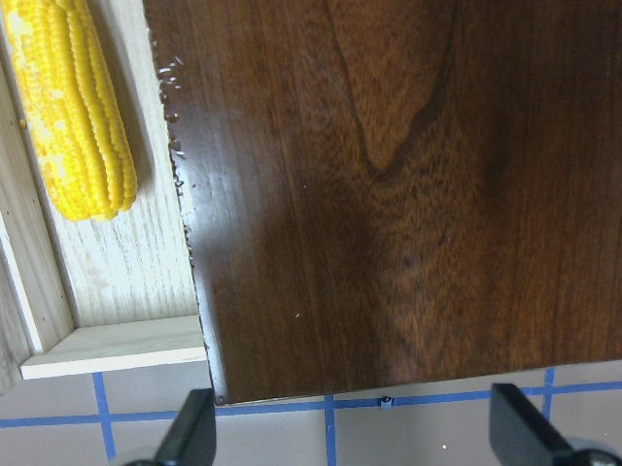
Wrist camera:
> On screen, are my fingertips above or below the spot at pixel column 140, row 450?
Above
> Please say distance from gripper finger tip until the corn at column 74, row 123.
Approx. 0.209 metres
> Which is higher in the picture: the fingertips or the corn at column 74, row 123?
The corn at column 74, row 123
